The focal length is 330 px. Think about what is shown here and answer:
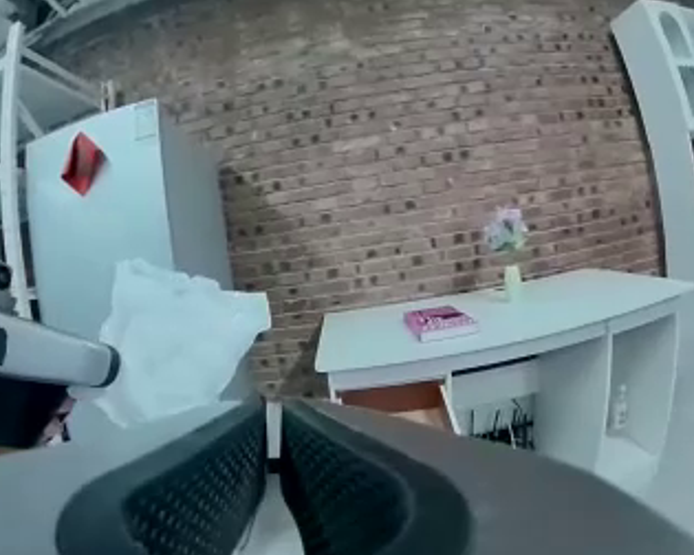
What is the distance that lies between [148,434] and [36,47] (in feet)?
8.765

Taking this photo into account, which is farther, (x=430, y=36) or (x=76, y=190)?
(x=430, y=36)

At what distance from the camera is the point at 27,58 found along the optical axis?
736 millimetres

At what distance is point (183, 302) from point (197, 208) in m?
1.004

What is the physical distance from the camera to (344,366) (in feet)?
2.905

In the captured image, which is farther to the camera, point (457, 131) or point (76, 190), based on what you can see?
point (457, 131)

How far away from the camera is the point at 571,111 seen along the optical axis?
148.6 centimetres

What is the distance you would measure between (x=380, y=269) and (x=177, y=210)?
3.014 feet

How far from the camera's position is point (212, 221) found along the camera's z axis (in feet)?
4.048

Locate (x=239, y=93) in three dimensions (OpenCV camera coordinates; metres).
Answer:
(-0.494, -0.884, 1.381)

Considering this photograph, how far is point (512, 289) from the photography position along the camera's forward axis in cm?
121.3

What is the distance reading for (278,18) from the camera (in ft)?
4.410

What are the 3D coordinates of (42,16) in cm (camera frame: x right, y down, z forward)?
(-175.6, -154.4, 107.5)

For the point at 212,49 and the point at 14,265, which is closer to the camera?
the point at 14,265

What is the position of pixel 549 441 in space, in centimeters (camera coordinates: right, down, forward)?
(91.2, 73.2, 138.1)

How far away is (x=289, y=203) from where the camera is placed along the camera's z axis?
146.2 centimetres

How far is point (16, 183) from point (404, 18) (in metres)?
1.851

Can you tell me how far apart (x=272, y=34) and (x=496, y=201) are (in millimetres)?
1357

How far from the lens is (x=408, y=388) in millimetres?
993

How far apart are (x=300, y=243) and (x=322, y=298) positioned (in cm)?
26.9

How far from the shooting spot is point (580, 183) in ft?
5.022
